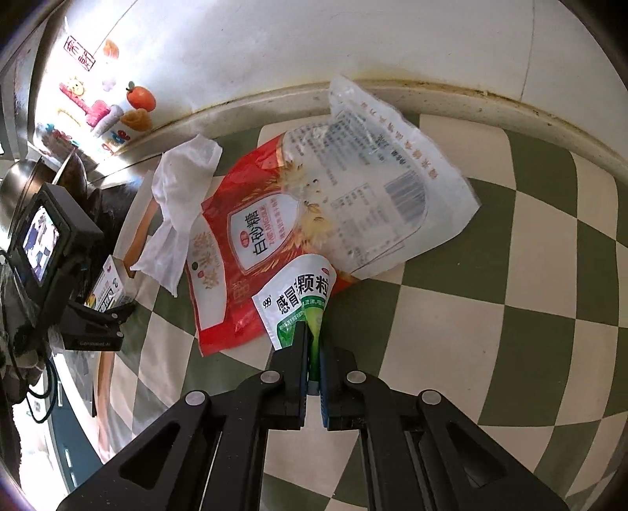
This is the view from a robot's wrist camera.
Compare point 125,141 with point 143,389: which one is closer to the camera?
point 143,389
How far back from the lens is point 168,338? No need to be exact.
roughly 21 cm
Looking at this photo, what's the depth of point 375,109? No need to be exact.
roughly 15 cm
